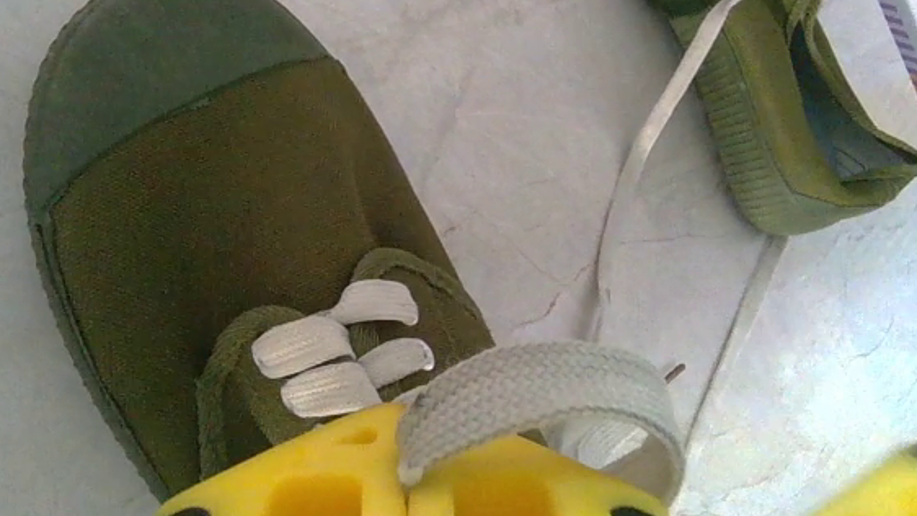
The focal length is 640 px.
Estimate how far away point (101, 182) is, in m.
0.144
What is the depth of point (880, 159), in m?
0.308
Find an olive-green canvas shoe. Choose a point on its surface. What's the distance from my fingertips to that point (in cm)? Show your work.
Where the fingertips would meet: pixel (408, 440), depth ≈ 9.3 cm
Olive-green canvas shoe: pixel (252, 281), depth ≈ 14.9 cm
Forward = object depth - fingertip depth = 14.9 - 9.3 = 5.6 cm
Right of the fingertips ≈ -3.6 cm
Down from the fingertips ≈ -1.6 cm
Total distance = sqrt(forward^2 + right^2 + down^2) = sqrt(5.6^2 + (-3.6)^2 + (-1.6)^2) = 6.8 cm
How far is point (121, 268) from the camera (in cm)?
14.3
